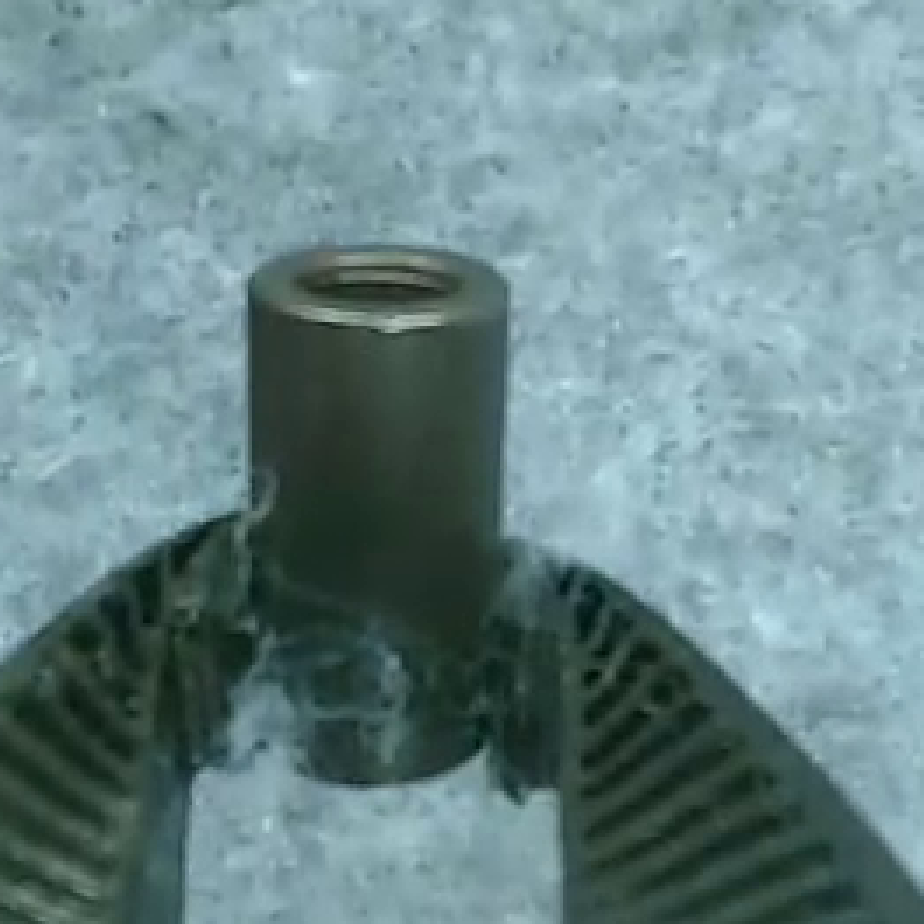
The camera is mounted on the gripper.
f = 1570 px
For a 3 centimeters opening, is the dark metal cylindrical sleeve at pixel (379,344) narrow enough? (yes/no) Yes.
